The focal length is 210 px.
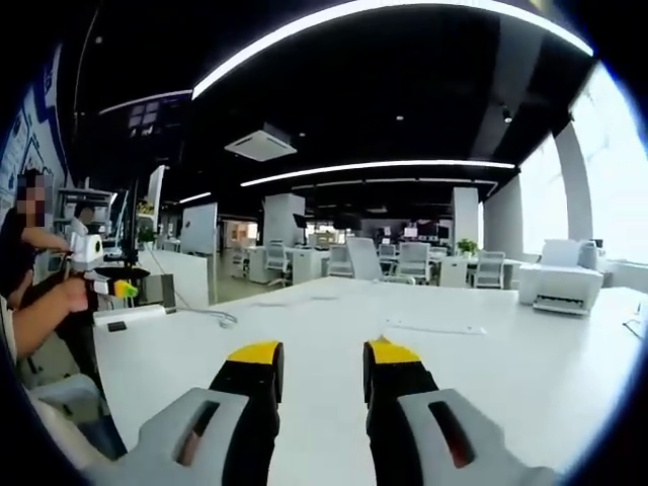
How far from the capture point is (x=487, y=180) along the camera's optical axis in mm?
3923

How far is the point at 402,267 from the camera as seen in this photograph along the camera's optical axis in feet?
9.615

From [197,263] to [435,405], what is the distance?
2.167m

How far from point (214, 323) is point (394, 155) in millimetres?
4078

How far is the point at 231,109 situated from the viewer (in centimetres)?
229.7

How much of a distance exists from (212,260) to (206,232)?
35.9 centimetres

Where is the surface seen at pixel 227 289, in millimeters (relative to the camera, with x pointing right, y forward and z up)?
(-1777, 3620, -798)

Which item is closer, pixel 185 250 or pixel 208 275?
pixel 208 275

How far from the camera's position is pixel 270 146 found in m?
3.081

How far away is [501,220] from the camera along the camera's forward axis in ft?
12.182

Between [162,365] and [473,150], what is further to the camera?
[473,150]

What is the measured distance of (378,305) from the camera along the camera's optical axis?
69.5 cm

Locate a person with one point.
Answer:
[41, 294]

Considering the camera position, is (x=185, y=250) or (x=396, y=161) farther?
(x=396, y=161)

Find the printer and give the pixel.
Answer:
(560, 286)

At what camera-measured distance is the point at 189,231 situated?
2463 millimetres

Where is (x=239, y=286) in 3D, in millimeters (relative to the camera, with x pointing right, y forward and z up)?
(-1640, 3905, -784)

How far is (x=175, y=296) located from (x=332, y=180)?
13.948 ft

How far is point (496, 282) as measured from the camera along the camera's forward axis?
2271mm
